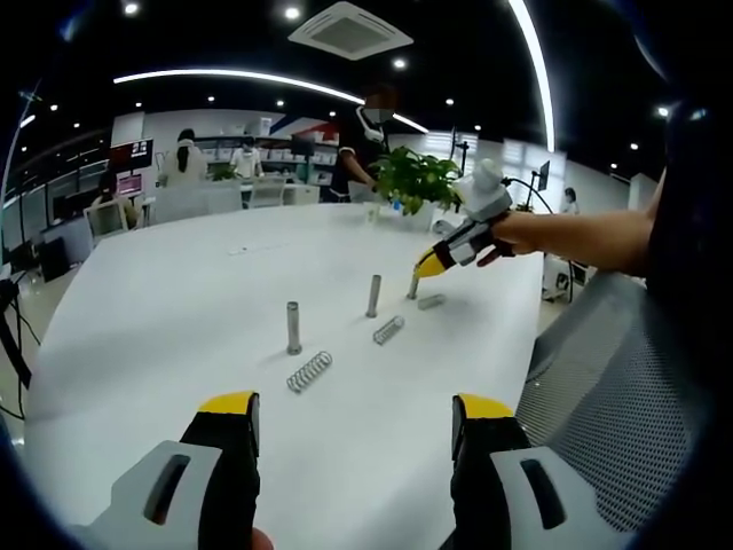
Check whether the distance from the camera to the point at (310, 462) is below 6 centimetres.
No

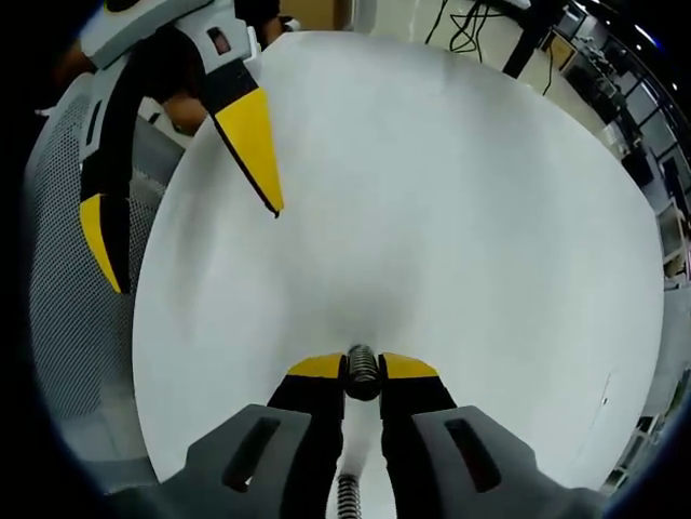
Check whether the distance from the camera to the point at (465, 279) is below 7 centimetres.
No

